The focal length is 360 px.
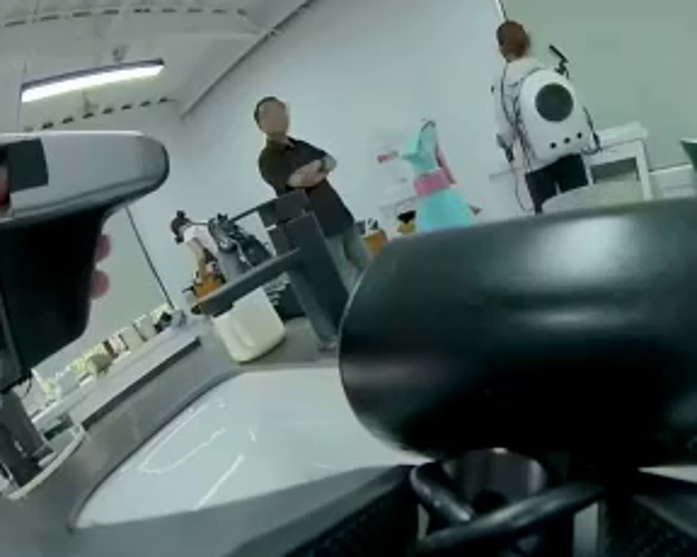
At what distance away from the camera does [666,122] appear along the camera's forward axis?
5.508 ft

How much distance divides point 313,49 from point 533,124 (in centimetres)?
257.1

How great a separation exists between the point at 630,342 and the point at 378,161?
3.276 m

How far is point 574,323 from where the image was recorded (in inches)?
2.35

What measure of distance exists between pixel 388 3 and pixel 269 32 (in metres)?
1.326

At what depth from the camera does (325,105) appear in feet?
11.087

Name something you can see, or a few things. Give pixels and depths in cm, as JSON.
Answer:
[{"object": "hair dryer", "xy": [584, 328], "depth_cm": 5.9}]

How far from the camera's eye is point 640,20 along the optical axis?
5.101ft

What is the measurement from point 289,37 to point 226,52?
87.6 cm

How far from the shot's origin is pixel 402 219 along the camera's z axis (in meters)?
2.715

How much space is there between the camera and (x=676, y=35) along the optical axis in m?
1.427

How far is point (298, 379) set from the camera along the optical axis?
1.491ft

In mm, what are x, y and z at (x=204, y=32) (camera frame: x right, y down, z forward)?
(-1380, -2040, 3003)

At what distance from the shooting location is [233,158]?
15.000ft

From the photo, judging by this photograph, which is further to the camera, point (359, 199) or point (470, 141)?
point (359, 199)

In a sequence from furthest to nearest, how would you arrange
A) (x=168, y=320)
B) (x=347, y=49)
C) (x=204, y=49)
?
1. (x=168, y=320)
2. (x=204, y=49)
3. (x=347, y=49)

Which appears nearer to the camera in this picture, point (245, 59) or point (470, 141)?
point (470, 141)

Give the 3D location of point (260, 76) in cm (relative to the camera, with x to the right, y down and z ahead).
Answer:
(-103.2, -206.1, 379.8)
